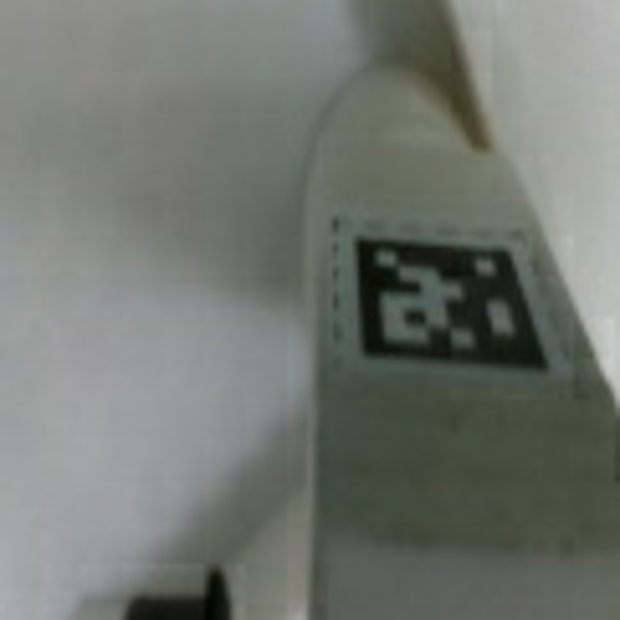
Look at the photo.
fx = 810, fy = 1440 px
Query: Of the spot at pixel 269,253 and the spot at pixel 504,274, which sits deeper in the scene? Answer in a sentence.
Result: Depth comparison of the spot at pixel 269,253 and the spot at pixel 504,274: the farther is the spot at pixel 269,253.
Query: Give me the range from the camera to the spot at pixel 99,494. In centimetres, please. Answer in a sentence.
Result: The depth at the spot at pixel 99,494 is 16.3 cm.
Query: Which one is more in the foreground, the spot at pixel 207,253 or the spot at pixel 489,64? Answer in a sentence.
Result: Weighing the spot at pixel 207,253 against the spot at pixel 489,64 for camera distance, the nearer is the spot at pixel 489,64.
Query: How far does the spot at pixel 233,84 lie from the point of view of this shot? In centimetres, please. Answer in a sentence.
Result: The photo places the spot at pixel 233,84 at a depth of 14.6 cm.
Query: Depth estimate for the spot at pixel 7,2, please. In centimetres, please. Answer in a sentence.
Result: The spot at pixel 7,2 lies at roughly 14.3 cm from the camera.
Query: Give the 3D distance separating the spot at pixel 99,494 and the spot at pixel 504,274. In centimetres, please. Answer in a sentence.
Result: A straight line from the spot at pixel 99,494 to the spot at pixel 504,274 would be 9.5 cm long.
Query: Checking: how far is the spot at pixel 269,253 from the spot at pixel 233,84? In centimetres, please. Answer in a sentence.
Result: The distance from the spot at pixel 269,253 to the spot at pixel 233,84 is 1.9 cm.
